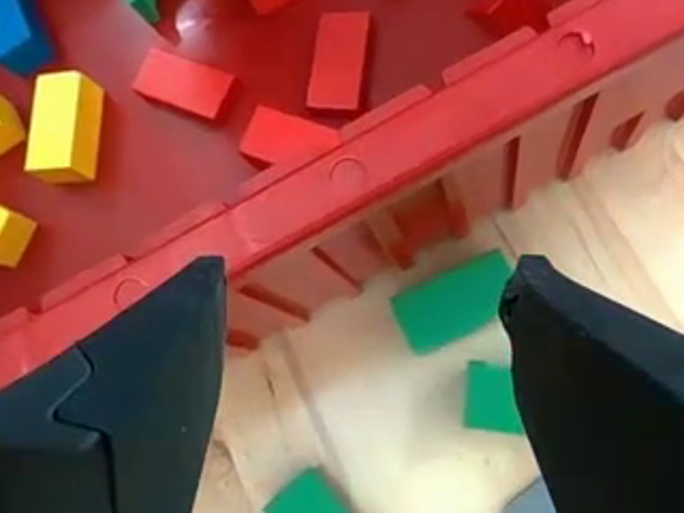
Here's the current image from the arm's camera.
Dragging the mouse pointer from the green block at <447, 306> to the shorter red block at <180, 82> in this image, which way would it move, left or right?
left
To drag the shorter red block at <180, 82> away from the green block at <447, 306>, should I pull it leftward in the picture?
yes
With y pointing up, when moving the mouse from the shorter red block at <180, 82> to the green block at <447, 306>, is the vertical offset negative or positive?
negative
